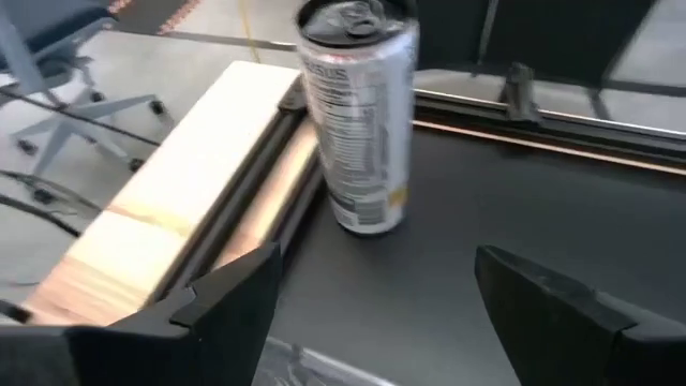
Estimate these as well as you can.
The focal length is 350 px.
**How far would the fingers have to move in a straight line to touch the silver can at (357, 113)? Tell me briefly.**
About 0.083 meters straight-line.

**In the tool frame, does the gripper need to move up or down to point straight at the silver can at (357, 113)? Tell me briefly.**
Go up.

